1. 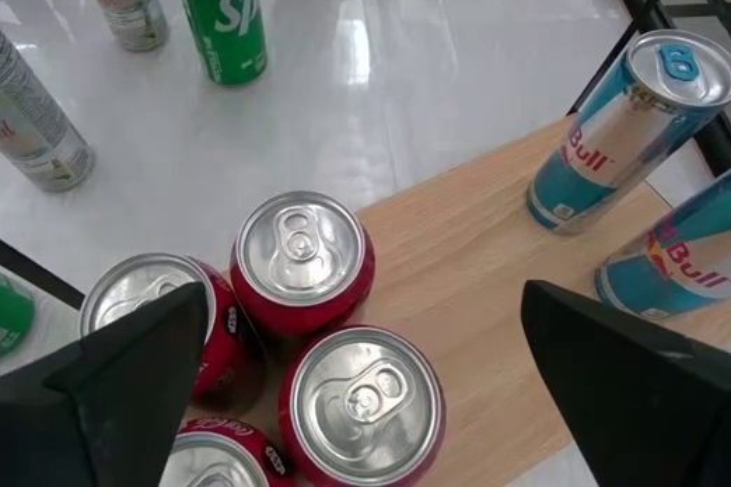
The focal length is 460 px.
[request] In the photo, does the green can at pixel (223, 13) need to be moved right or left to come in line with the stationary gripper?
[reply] right
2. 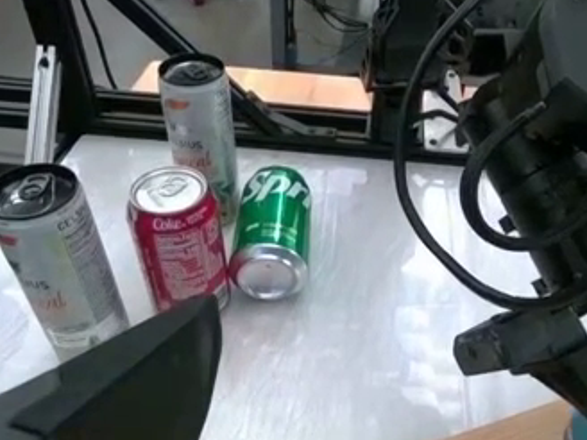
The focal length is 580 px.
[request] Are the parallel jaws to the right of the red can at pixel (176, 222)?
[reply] yep
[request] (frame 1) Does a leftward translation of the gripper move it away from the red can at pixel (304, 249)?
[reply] nope
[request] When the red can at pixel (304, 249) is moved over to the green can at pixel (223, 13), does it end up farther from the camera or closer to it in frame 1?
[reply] farther
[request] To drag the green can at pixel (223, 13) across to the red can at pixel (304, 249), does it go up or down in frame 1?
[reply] down
